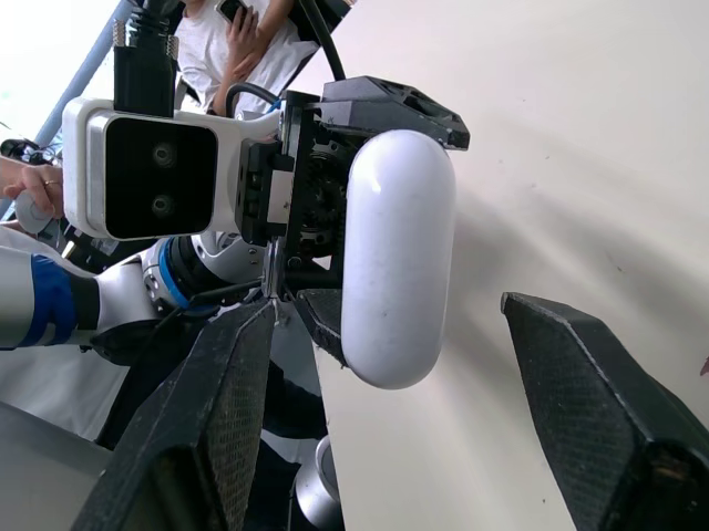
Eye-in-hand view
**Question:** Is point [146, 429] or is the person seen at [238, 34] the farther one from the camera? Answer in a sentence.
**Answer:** Comparing the person seen at [238, 34] and point [146, 429], the more distant object is the person seen at [238, 34].

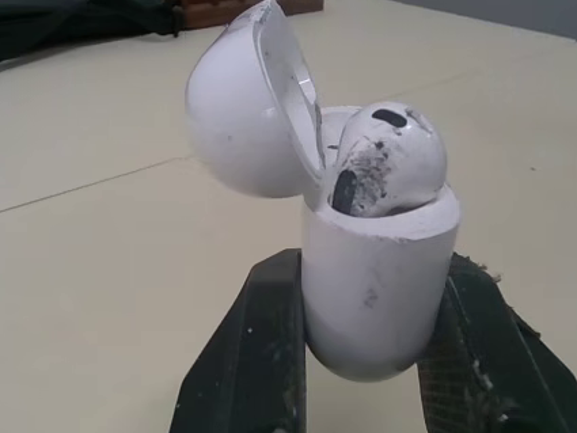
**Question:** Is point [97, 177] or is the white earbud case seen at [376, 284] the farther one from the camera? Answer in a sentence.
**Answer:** Comparing the white earbud case seen at [376, 284] and point [97, 177], the more distant object is point [97, 177].

